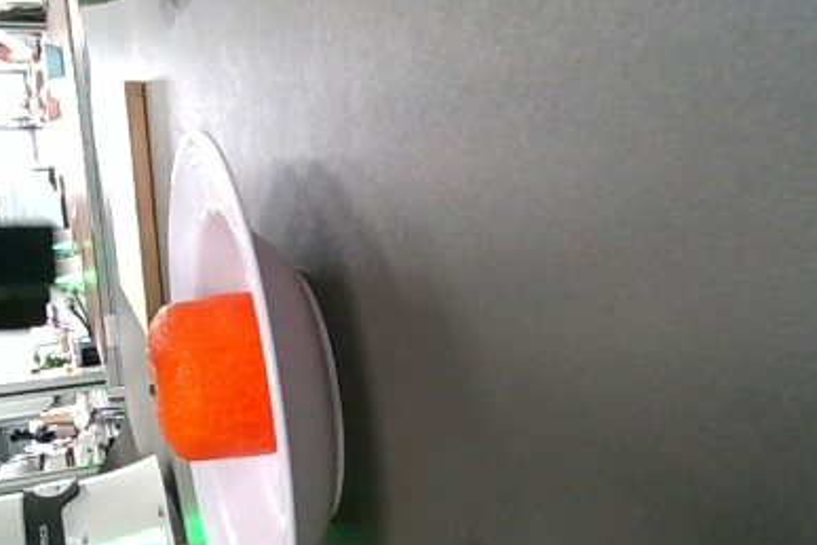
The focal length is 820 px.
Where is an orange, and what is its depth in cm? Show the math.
Location: (214, 379)
Edges: (198, 298), (222, 459)
Apparent span = sqrt((222 - 198)^2 + (459 - 298)^2) = 163 px
Real span ≈ 6.2 cm
Distance = focal length * real span / apparent span = 820 * 6.2 / 163 = 31.2 cm
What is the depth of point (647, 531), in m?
0.14
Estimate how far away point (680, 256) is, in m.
0.13
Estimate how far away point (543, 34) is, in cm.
15.5
